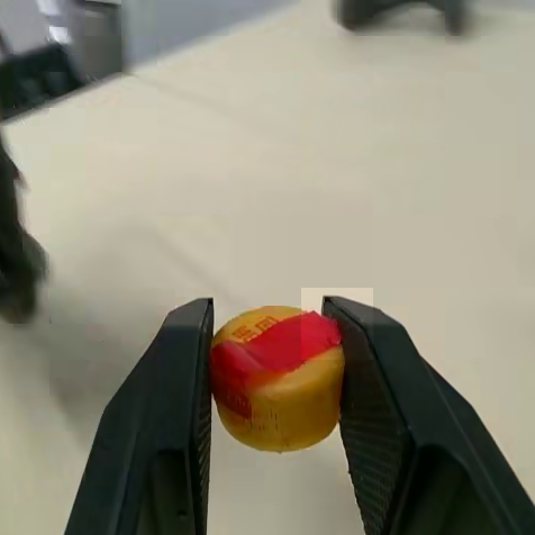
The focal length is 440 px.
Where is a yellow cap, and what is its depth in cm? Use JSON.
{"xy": [277, 377], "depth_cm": 7.6}
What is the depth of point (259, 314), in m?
0.091
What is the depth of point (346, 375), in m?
0.080
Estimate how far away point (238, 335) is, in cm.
8.5
